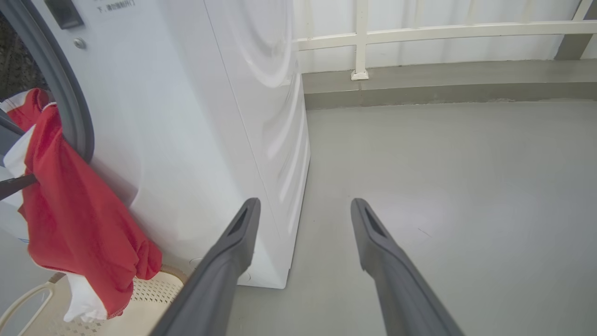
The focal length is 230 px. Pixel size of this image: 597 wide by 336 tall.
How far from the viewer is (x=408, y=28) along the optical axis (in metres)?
0.850

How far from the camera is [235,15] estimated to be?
223 mm

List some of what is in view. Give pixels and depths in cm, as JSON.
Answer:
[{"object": "white railing", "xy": [419, 32], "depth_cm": 83.2}, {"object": "clothes", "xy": [69, 210], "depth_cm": 24.3}, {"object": "basket", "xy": [154, 289], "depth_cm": 41.1}]

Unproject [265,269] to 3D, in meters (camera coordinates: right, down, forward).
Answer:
(-0.052, 0.130, 0.362)

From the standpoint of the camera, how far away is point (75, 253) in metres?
0.253

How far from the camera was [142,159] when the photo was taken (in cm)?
22.9

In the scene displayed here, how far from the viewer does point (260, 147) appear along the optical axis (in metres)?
0.291

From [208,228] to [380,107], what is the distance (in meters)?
0.843

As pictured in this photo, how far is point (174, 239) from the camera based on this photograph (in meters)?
0.334

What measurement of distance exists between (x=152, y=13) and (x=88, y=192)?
0.217 m

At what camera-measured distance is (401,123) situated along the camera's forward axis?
0.800 metres

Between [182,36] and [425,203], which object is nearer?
[182,36]

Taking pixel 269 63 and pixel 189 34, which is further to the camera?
pixel 269 63

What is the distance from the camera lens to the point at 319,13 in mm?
863

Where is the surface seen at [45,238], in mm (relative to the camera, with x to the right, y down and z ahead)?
(-286, 58, 245)

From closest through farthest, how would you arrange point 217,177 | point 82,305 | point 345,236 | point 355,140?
1. point 217,177
2. point 82,305
3. point 345,236
4. point 355,140

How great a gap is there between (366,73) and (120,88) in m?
0.947

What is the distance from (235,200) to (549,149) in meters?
0.843
